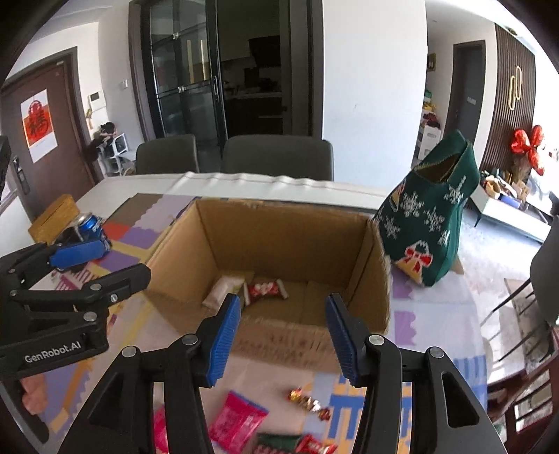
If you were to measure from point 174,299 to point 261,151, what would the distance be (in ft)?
1.927

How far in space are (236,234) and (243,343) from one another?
15.0 cm

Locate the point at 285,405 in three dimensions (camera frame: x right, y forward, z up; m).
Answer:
(0.004, 0.209, -0.205)

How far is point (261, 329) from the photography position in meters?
0.154

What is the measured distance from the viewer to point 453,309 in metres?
0.280

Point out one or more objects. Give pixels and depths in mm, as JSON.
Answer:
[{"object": "green bag", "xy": [430, 224], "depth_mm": 268}, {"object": "gold-wrapped sweet", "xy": [309, 403], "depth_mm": 197}]

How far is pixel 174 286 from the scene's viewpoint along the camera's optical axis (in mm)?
236

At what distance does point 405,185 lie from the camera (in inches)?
10.90

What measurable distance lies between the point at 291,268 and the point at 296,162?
1.382 ft

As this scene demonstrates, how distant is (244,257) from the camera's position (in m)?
0.326

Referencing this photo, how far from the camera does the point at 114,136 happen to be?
1.395 m

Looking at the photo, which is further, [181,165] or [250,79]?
[250,79]

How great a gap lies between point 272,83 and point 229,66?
2.796 ft

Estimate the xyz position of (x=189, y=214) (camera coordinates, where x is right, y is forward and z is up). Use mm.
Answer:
(-120, 260, 34)

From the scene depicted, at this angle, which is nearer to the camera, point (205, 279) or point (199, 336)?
point (199, 336)

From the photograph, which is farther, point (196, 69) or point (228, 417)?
point (196, 69)

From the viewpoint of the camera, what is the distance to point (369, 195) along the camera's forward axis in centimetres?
55.6

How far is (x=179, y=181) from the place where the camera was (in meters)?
0.655
